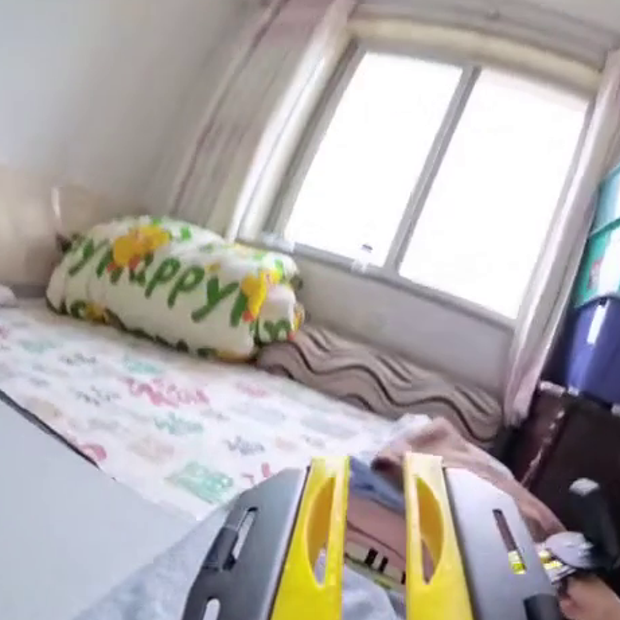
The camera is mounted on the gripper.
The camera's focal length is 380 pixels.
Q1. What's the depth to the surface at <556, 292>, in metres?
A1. 1.66

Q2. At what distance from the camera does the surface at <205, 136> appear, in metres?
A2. 2.63

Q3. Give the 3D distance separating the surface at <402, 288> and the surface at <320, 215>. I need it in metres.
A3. 0.85

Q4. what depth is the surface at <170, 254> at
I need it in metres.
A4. 1.82

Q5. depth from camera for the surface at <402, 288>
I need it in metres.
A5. 2.20

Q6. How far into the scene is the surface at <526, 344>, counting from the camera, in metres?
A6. 1.68

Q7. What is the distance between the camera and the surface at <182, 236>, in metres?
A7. 1.96

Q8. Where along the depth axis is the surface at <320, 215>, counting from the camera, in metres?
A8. 2.68

